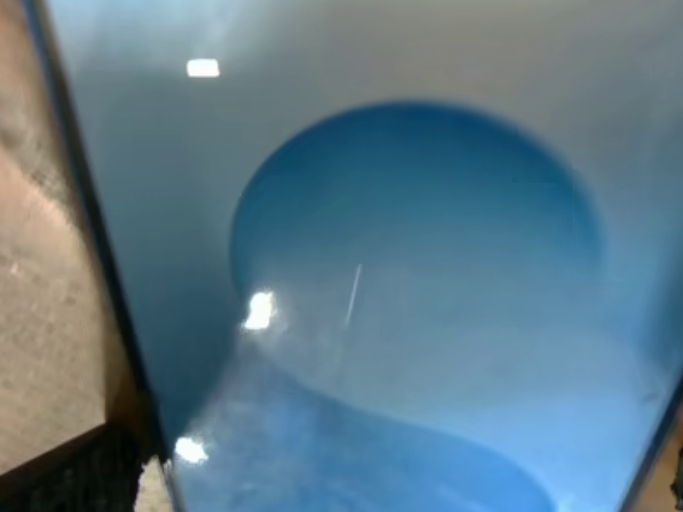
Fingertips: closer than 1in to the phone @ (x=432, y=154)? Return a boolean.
false
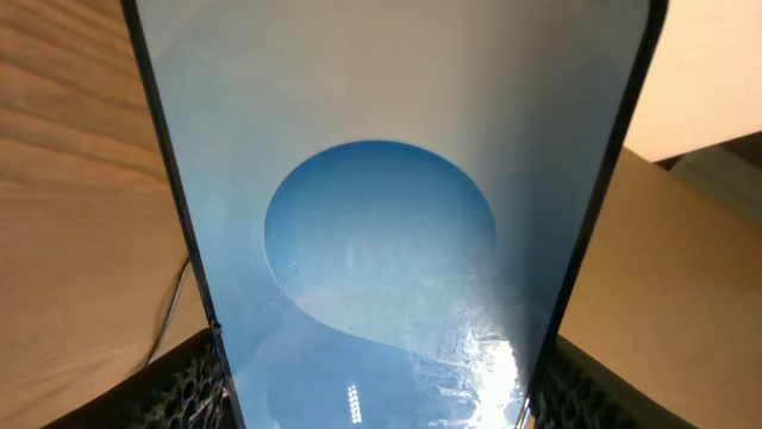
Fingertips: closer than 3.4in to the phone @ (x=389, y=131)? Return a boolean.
true
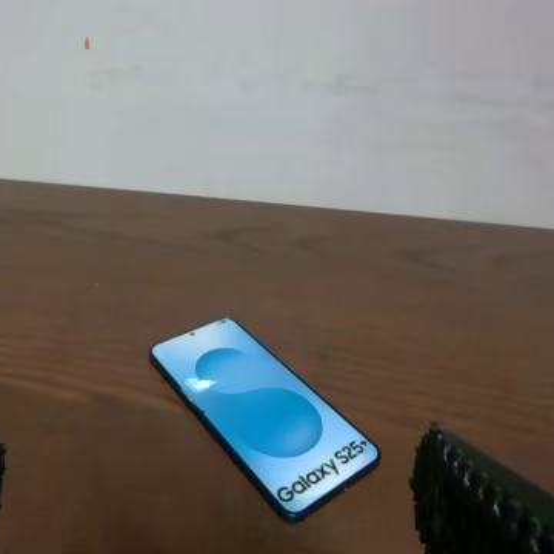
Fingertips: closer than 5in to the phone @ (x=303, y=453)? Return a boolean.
false
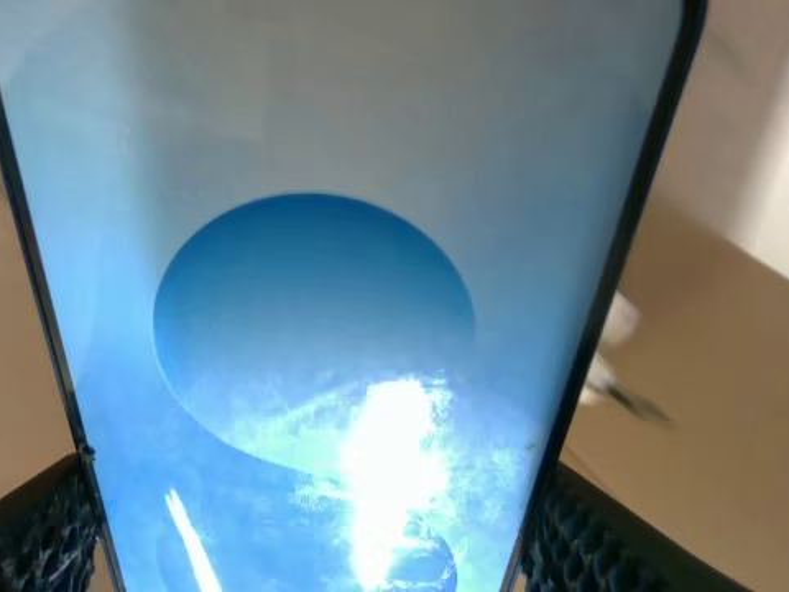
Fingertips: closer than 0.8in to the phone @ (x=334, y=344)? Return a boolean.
false
